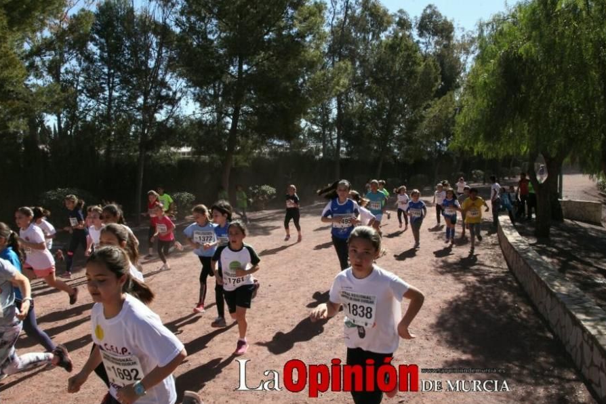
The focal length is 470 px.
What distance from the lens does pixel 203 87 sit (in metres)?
19.7

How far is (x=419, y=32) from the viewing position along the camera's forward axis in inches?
1755

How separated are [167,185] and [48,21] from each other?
9.54 metres

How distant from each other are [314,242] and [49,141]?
479 inches

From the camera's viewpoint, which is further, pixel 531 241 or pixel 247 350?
pixel 531 241

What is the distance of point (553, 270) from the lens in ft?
25.8

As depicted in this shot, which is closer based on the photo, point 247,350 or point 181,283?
point 247,350

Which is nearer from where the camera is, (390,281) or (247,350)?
(390,281)

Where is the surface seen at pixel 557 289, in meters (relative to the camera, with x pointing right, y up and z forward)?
(3.57, -1.23, 6.75)

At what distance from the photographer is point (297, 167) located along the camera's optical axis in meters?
30.6

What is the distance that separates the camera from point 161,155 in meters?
21.7

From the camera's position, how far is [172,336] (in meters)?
2.76

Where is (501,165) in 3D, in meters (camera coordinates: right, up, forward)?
(19.11, 3.58, 46.02)

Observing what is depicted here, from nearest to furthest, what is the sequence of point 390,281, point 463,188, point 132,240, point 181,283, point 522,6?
point 390,281, point 132,240, point 181,283, point 522,6, point 463,188

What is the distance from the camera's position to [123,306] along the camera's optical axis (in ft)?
9.15

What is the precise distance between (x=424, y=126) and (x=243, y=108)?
1586 centimetres

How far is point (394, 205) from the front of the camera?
26013 millimetres

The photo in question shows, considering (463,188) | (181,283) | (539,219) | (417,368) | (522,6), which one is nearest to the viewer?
(417,368)

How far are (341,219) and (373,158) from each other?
2721 centimetres

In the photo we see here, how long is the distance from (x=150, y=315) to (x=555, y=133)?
912 cm

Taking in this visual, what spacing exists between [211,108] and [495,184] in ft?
38.8

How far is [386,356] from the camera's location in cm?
370

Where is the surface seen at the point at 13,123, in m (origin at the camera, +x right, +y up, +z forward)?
(-8.13, 2.22, 13.10)
